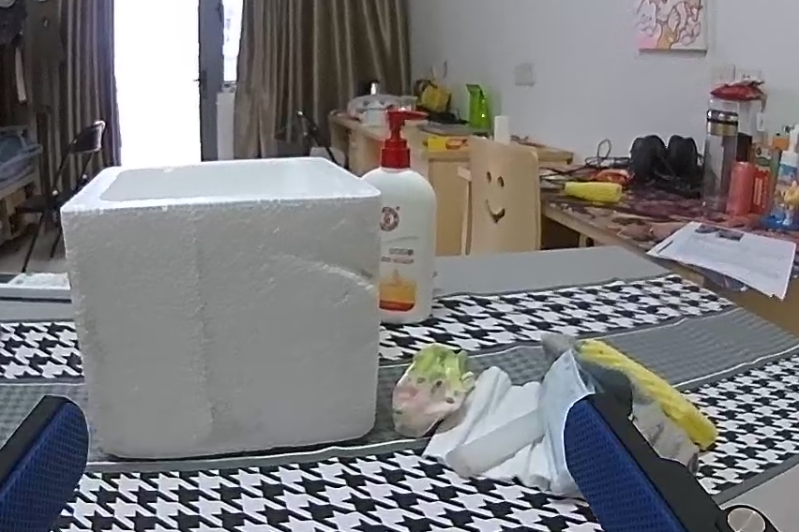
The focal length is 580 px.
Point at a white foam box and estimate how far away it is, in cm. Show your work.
Position in the image: (226, 300)
Edge pixels: (74, 318), (377, 297)
Size in the image = sqrt((377 - 74)**2 + (318 - 297)**2) = 304 px
Real size ~ 17.4 cm
Distance from the camera = focal length * real size / size in the image = 580 * 17.4 / 304 = 33.2 cm
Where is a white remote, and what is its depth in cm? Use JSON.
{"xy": [20, 286], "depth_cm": 57.9}
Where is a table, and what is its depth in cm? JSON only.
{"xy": [282, 524], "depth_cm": 28.4}
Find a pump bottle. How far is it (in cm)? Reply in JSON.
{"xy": [404, 234], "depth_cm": 51.8}
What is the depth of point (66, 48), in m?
3.43
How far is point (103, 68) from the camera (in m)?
3.56
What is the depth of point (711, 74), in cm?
121.2
